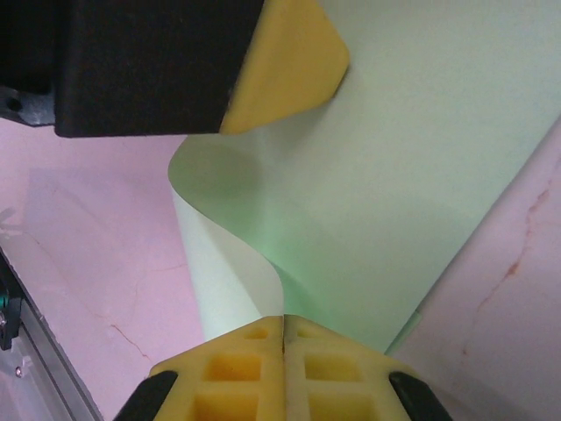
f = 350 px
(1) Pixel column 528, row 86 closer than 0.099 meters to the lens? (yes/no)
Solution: Yes.
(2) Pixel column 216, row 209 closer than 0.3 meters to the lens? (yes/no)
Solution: Yes.
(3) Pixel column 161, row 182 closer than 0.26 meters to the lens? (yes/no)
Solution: Yes.
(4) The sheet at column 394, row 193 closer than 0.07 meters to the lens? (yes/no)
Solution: No.
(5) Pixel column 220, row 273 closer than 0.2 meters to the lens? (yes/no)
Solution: Yes.
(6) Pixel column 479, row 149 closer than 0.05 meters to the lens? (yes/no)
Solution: No.
